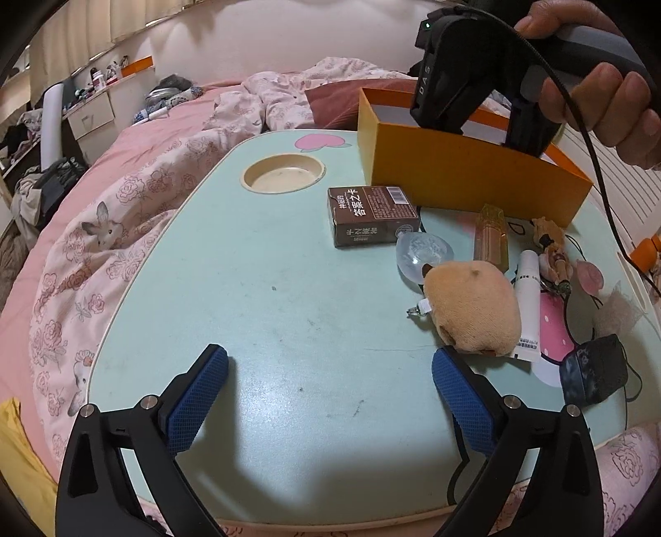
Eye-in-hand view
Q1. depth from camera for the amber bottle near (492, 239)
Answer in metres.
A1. 0.147 metres

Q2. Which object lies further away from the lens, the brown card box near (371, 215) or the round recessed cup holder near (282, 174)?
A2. the round recessed cup holder

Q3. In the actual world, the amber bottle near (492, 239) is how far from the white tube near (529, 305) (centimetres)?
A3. 5.3 centimetres

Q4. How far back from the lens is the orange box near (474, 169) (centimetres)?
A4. 15.4 centimetres

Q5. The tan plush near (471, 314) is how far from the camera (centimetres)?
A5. 9.8 centimetres

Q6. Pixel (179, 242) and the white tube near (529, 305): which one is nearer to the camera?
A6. the white tube near (529, 305)

